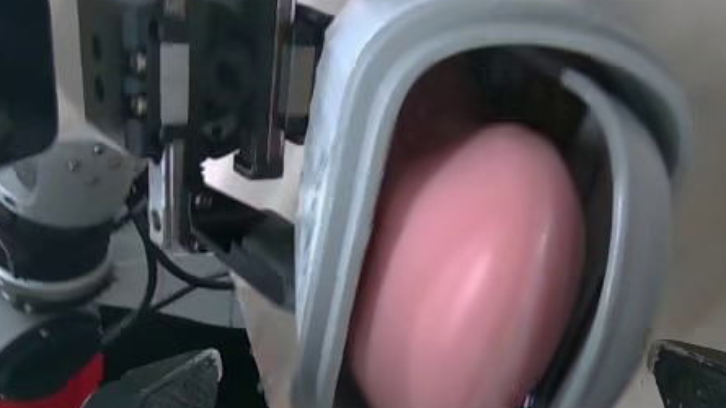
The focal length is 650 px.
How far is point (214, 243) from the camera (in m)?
0.16
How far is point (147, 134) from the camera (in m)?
0.16
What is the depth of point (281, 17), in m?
0.17
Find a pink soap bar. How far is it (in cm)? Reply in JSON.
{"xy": [465, 292], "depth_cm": 7.0}
